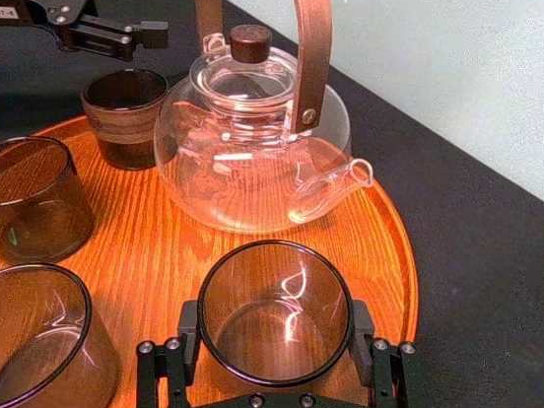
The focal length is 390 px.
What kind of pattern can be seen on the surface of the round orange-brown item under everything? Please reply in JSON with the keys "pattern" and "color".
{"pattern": "wood grain", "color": "orange-brown"}
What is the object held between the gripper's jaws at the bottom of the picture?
A smoky tinted glass cup
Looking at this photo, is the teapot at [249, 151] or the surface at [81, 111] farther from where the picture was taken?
The surface at [81, 111]
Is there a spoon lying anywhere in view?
No, there is no spoon in view.
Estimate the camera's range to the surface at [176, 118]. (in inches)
Approximately 10.2 inches
